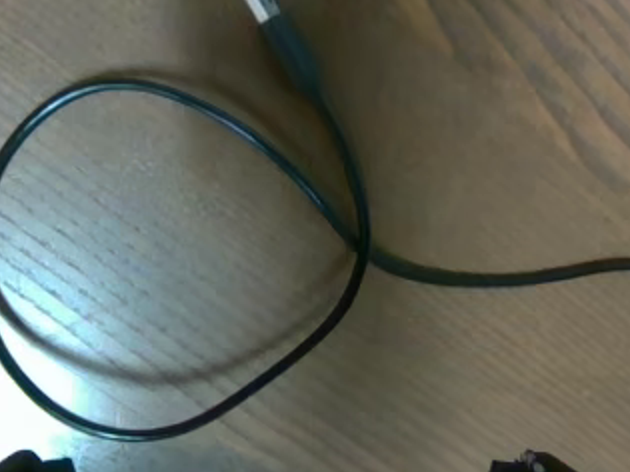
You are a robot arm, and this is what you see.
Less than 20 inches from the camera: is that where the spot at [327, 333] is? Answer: Yes
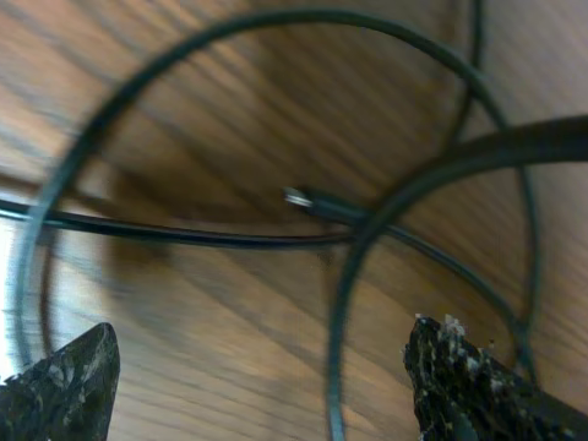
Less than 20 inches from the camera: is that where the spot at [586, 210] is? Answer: Yes
